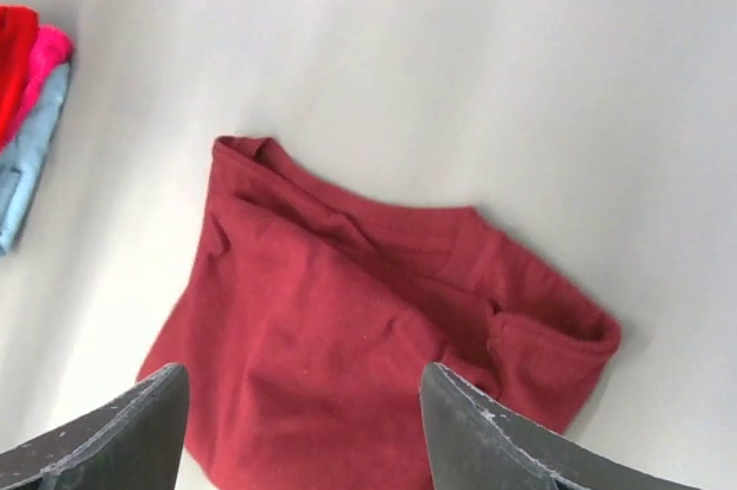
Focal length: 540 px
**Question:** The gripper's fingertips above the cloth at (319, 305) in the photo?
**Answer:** No.

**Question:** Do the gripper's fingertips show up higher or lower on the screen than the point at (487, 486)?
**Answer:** In the photo, the gripper's fingertips appear higher than the point at (487, 486).

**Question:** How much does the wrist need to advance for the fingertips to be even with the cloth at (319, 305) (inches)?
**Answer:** The remaining forward travel before the fingers are even with the cloth at (319, 305) is 4.2 inches.

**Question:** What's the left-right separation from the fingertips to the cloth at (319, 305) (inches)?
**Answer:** In the left-right direction, the cloth at (319, 305) is displaced from the claw by 0.2 inches to the right.

